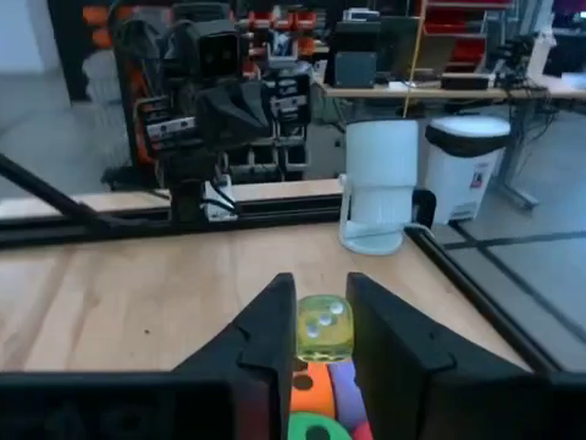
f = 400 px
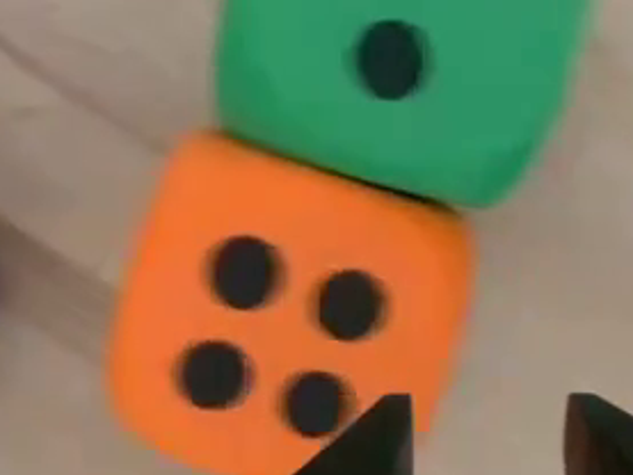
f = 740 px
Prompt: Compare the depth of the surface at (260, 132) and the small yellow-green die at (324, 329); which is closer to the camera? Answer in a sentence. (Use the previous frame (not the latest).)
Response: Depth-wise, of the surface at (260, 132) and the small yellow-green die at (324, 329), the nearer is the small yellow-green die at (324, 329).

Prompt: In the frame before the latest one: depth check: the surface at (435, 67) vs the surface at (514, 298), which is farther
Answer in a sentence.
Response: Of the surface at (435, 67) and the surface at (514, 298), the more remote from the camera is the surface at (435, 67).

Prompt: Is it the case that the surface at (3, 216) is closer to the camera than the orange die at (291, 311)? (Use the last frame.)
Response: No.

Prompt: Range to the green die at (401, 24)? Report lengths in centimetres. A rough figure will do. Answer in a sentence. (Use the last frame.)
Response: Looking through the camera, the green die at (401, 24) is about 15 cm away.

